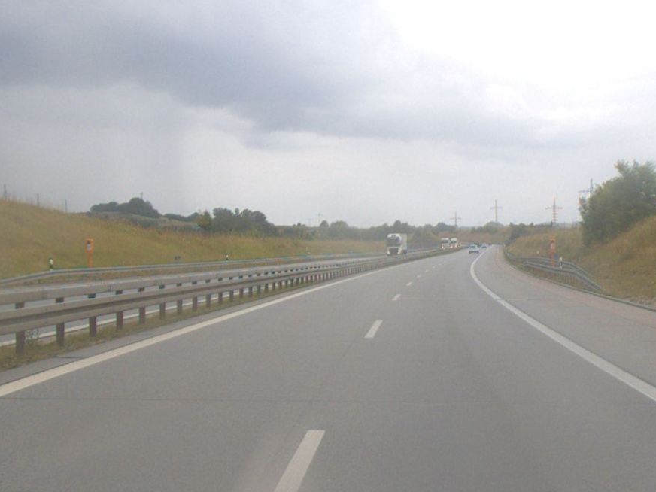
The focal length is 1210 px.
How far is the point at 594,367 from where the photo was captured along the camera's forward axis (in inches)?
652

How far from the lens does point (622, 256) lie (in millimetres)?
65782

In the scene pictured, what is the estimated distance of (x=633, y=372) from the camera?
51.9 feet

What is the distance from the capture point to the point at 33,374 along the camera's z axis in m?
15.3

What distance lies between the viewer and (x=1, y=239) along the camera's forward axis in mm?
75436

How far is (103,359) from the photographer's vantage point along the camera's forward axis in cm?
1764

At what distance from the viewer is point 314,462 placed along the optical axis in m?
8.95
